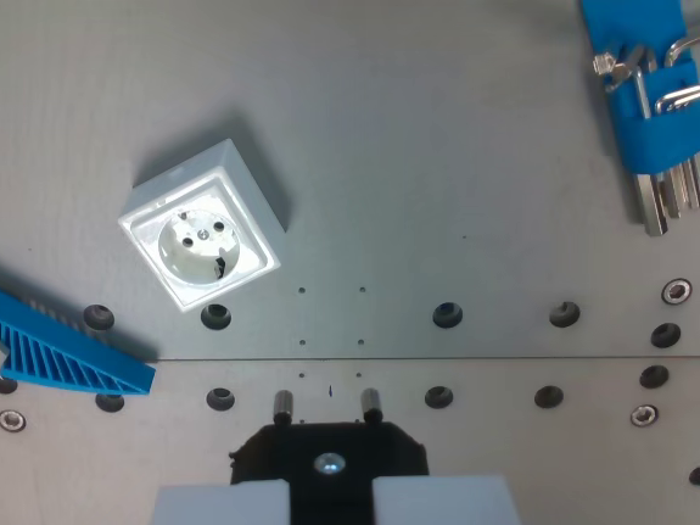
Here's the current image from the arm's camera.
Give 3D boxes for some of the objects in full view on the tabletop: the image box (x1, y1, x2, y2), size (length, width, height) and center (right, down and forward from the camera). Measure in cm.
1. white power socket: [119, 140, 285, 312], [6.2, 6.1, 5.0], [-7.4, -2.2, 38.7] cm

